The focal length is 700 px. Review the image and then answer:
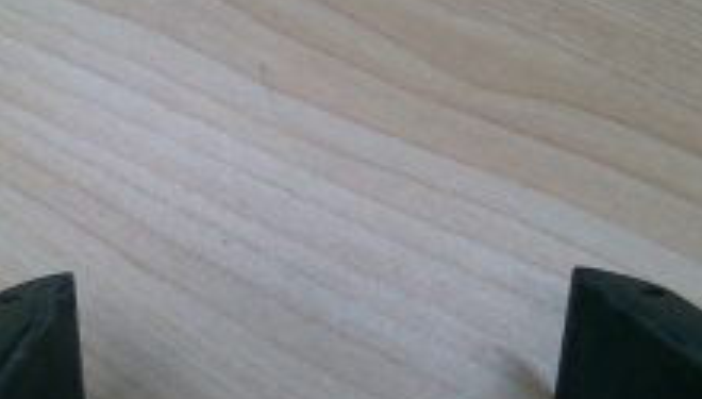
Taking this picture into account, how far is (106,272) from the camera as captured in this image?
0.368 feet

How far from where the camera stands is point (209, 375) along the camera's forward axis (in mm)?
105

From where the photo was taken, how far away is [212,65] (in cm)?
13.9

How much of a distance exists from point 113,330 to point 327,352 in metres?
0.035

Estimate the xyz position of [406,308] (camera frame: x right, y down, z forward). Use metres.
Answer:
(0.009, 0.018, 0.115)

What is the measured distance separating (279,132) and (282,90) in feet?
0.034

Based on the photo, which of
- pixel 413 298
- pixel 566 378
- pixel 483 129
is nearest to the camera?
pixel 566 378

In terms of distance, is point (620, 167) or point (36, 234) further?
point (620, 167)

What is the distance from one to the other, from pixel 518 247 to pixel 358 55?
1.99 inches

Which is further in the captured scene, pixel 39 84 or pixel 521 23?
pixel 521 23

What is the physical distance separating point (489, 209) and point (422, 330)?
0.089 feet

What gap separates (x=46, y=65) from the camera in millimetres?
135

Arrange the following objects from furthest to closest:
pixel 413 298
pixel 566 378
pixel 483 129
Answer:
pixel 483 129
pixel 413 298
pixel 566 378

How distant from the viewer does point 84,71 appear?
0.135 m

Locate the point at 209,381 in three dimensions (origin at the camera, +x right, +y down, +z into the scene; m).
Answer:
(-0.022, 0.028, 0.104)

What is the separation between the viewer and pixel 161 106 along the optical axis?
132mm

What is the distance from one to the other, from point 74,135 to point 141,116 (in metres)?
0.013

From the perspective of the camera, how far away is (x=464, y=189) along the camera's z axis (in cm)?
12.9

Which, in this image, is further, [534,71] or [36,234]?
[534,71]

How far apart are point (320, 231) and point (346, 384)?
0.028 metres

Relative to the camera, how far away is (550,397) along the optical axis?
11.0 cm

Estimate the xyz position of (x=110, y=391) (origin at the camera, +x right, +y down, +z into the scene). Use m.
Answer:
(-0.037, 0.029, 0.101)

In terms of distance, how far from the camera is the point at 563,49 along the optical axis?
0.151m
